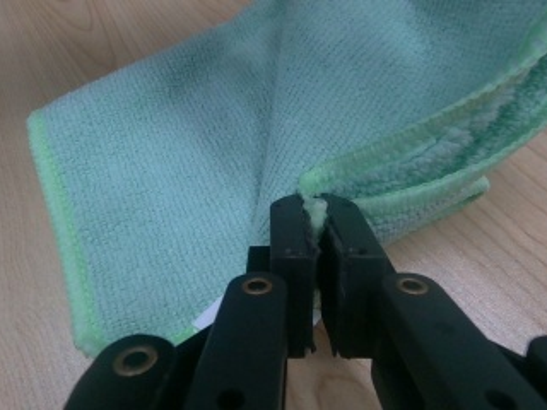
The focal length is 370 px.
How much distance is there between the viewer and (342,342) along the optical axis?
0.251 feet

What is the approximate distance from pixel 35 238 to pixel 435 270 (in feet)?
0.477

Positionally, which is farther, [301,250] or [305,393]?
[305,393]

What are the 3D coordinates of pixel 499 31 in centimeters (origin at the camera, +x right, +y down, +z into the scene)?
(6.3, -4.9, 10.2)

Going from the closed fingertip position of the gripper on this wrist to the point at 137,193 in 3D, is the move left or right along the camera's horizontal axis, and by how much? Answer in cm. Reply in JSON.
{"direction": "left", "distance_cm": 5.9}

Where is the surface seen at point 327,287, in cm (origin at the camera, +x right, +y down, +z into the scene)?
(1.2, 1.8, 8.2)

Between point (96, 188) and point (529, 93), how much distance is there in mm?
143

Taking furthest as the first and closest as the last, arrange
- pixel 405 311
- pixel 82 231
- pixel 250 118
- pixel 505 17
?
pixel 250 118, pixel 82 231, pixel 505 17, pixel 405 311

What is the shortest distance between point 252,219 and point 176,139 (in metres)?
0.052

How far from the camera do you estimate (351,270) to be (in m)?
0.072

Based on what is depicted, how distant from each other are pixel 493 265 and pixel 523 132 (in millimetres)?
40

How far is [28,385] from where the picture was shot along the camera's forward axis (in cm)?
11.7

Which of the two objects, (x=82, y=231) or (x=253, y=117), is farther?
(x=253, y=117)

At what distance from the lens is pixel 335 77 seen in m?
0.134

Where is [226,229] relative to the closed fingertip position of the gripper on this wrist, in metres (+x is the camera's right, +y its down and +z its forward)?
(-0.025, 0.002, 0.008)

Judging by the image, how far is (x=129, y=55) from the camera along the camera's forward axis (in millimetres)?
189

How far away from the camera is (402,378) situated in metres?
0.062

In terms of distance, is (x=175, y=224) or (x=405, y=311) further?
(x=175, y=224)

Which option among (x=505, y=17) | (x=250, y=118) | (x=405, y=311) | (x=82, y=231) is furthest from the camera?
(x=250, y=118)

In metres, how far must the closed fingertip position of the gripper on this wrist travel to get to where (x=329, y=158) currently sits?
0.022

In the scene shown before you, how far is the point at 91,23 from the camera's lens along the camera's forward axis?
0.684ft

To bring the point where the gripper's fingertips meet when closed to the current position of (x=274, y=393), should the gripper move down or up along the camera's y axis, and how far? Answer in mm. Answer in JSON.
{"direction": "down", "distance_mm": 17}

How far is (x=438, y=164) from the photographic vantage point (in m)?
0.111

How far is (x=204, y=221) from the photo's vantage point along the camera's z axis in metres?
0.123

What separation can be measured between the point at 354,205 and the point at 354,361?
47 millimetres

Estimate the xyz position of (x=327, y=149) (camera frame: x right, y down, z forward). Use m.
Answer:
(0.017, -0.018, 0.117)

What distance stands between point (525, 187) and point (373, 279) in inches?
3.26
